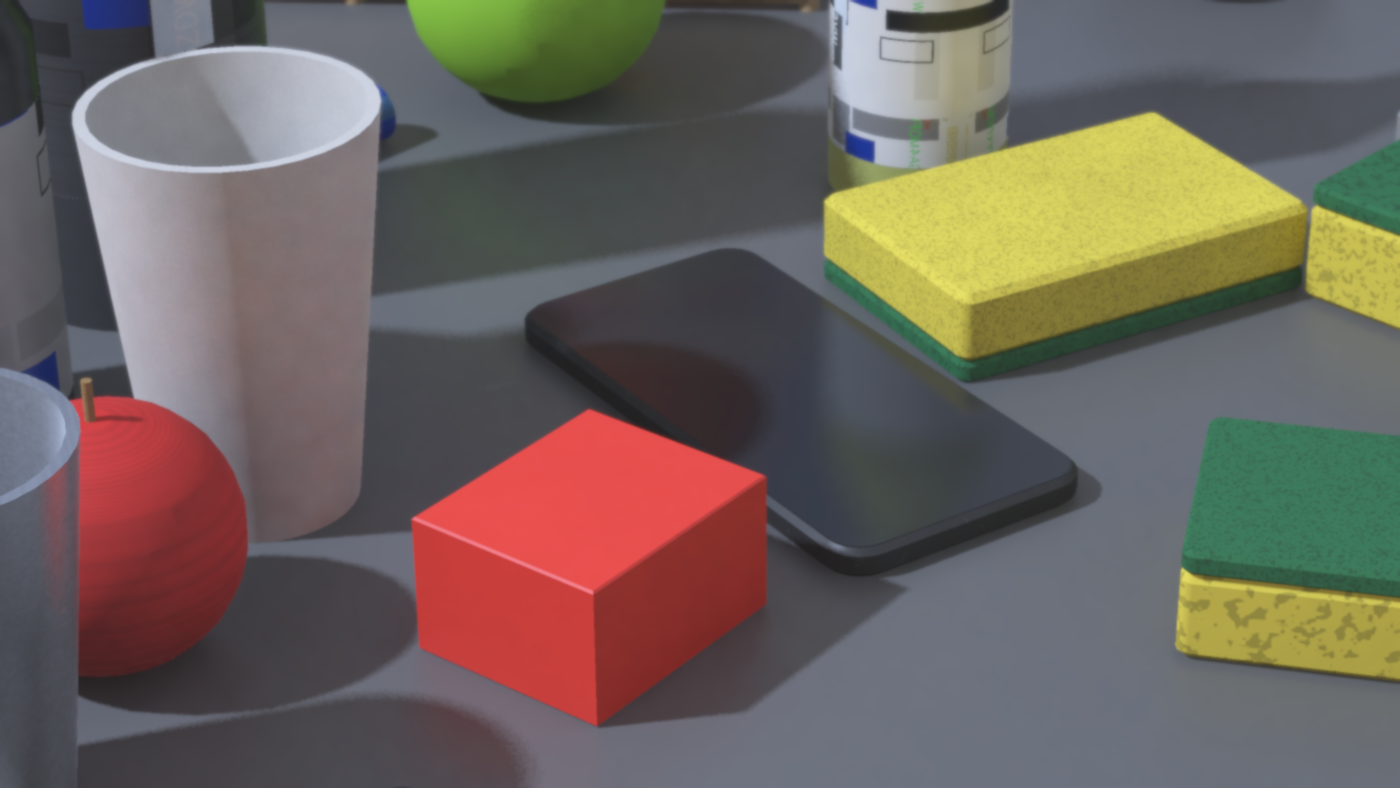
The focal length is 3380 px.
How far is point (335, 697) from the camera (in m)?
0.773
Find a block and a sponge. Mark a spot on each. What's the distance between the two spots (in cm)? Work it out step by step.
Block: at (591, 564), depth ≈ 75.4 cm
Sponge: at (1062, 245), depth ≈ 91.4 cm
Gap across the image ≈ 14.5 cm
Depth gap = 91.4 − 75.4 = 16.0 cm
Distance = √(gap across the image² + depth gap²) = √(14.5² + 16.0²) = 21.6 cm
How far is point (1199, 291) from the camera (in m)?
0.927
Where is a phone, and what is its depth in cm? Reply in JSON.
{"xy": [803, 408], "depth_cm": 87.3}
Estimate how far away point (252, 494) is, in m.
0.824
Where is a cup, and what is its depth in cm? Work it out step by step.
Location: (244, 260)
Opposite edges: (109, 287), (369, 300)
Span in pixels = √((369 − 109)² + (300 − 287)²) = 260 px
Physical span ≈ 6.2 cm
Distance from the camera = focal length × physical span / span in pixels = 3380 × 6.2 / 260 = 80.6 cm
